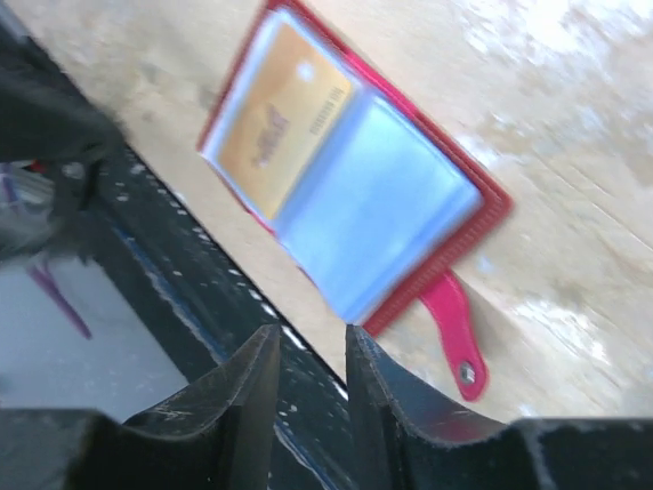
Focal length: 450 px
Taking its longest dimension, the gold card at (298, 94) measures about 8.4 cm.
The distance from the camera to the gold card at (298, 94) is 21.8 cm.
